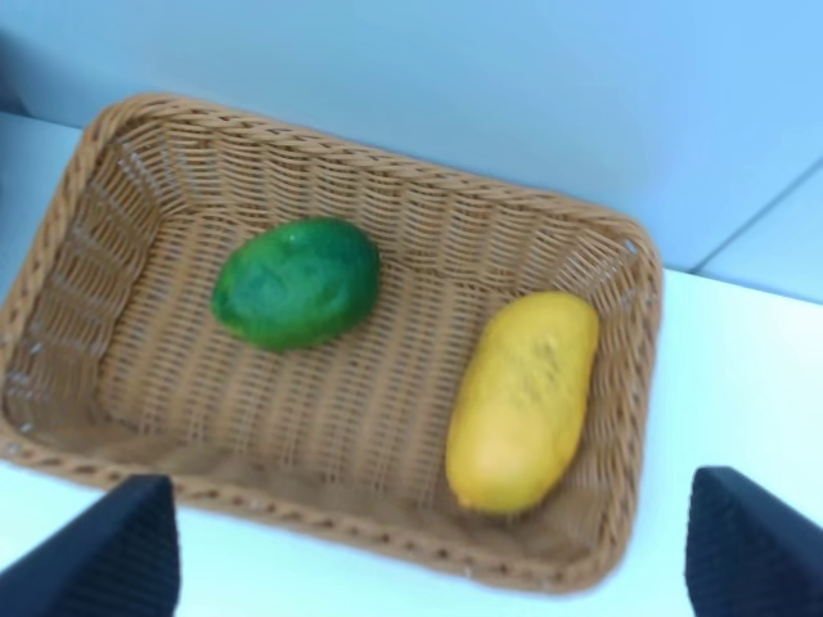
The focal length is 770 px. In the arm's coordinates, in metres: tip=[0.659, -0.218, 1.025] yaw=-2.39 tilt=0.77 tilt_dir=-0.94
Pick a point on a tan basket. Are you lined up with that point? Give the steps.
Tan basket: at (318, 442)
Going straight down, the gripper lands at: (356, 583)
Error right in the picture ≈ -0.021 m
Error up in the picture ≈ 0.069 m
Picture right, in the arm's axes = (cos(yaw), sin(yaw)) = (cos(-2.39), sin(-2.39)) = (-0.731, -0.683)
Picture up, in the arm's axes = (-sin(yaw), cos(yaw)) = (0.683, -0.731)
Move = error right · picture right + error up · picture up = -0.021 · (-0.731, -0.683) + 0.069 · (0.683, -0.731) = (0.062, -0.036) m
Target = tip + move = (0.659, -0.218) + (0.062, -0.036) = (0.721, -0.254) m
Length of the move = √(0.062² + (-0.036)²) = 0.072 m
Lined up (within 0.02 m)? 0.072 ≥ 0.02, so no
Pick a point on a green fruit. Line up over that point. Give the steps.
Green fruit: at (301, 283)
Going straight down, the gripper lands at: (356, 583)
Error right in the picture ≈ -0.031 m
Error up in the picture ≈ 0.133 m
Picture right, in the arm's axes = (cos(yaw), sin(yaw)) = (cos(-2.39), sin(-2.39)) = (-0.731, -0.683)
Picture up, in the arm's axes = (-sin(yaw), cos(yaw)) = (0.683, -0.731)
Move = error right · picture right + error up · picture up = -0.031 · (-0.731, -0.683) + 0.133 · (0.683, -0.731) = (0.114, -0.076) m
Target = tip + move = (0.659, -0.218) + (0.114, -0.076) = (0.773, -0.294) m
Length of the move = √(0.114² + (-0.076)²) = 0.137 m
Lined up before the move (within 0.02 m)? 0.137 ≥ 0.02, so no
